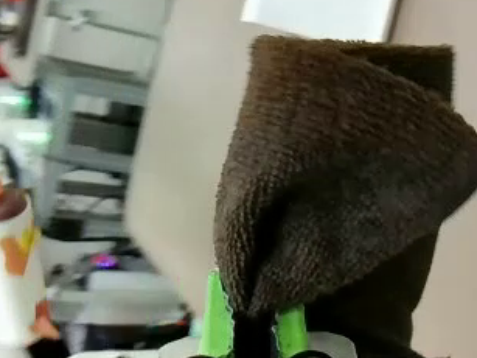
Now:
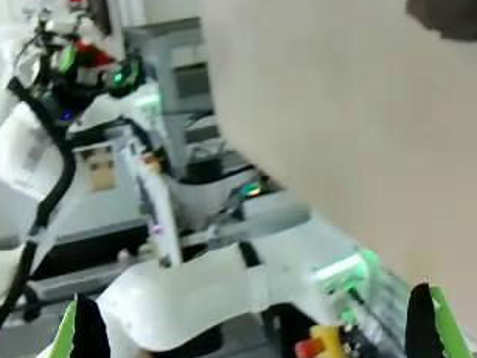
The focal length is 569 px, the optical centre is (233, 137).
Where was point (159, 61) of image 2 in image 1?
[60, 101]
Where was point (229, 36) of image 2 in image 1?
[184, 123]
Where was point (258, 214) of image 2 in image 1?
[105, 289]
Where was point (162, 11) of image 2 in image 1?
[78, 52]
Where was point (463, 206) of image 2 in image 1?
out of view
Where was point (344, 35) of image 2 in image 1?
hidden
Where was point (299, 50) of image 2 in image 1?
hidden
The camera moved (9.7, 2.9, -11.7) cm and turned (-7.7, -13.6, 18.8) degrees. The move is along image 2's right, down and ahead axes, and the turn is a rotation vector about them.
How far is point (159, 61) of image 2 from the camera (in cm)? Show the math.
In image 1: (60, 101)
Lens distortion: too large to triangulate
Depth by eye ≈ 228.3 cm
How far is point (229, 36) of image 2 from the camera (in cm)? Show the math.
In image 1: (184, 123)
Lens distortion: small
Without the rotation = (184, 123) rotated by (7.7, 13.6, -18.8) degrees = (303, 41)
Disparity in x = 303 − 229 = 74 px
Pixels from centre = 303 − 233 = 70 px
Depth = (focal length × move right − pixels from centre × move ahead) / disparity = (569 × 9.7 − 70 × (-11.7)) / 74 = (5519.3 − (-819)) / 74 = 6338.3 / 74 = 85.7 cm
